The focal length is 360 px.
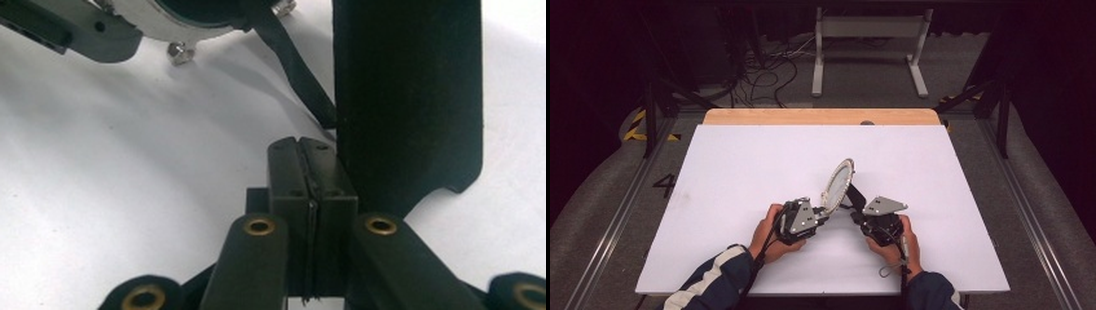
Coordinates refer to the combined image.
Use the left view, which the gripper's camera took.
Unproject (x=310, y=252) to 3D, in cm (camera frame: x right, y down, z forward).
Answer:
(0.8, 2.0, 7.4)

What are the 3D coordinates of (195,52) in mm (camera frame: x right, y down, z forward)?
(-35, -47, 164)

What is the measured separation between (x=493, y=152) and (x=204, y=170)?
11.3 centimetres

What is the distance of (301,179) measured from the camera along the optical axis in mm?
79

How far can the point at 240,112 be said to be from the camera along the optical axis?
14.7 cm

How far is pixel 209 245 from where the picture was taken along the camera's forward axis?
0.117 m

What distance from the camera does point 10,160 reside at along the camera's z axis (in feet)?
0.425

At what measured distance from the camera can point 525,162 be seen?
0.141 meters

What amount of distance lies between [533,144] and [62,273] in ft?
0.584

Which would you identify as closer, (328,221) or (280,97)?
(328,221)

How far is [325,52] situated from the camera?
6.63 inches

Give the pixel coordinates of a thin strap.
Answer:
(293, 54)

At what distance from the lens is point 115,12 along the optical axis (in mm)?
105

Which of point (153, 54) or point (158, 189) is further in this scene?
point (153, 54)

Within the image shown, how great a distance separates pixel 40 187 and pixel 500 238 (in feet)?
0.521

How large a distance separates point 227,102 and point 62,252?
79 millimetres

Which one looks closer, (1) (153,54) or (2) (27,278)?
(2) (27,278)

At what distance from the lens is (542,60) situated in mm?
173
